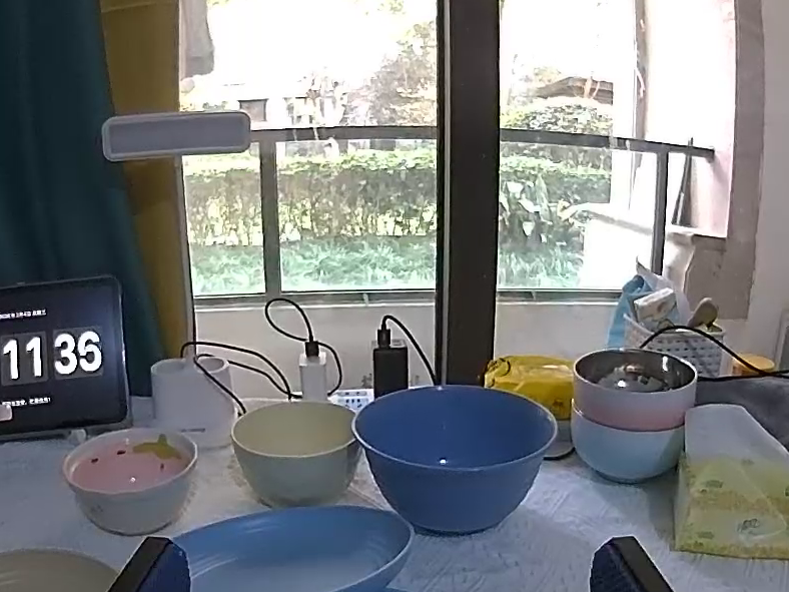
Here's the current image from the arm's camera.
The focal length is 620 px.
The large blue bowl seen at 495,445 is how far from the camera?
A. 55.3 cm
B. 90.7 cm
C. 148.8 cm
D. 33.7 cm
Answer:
A
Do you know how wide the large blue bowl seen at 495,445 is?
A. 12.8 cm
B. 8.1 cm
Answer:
A
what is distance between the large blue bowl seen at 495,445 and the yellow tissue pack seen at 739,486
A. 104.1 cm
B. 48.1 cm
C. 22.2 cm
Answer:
C
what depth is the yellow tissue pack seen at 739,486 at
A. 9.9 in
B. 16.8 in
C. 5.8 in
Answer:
B
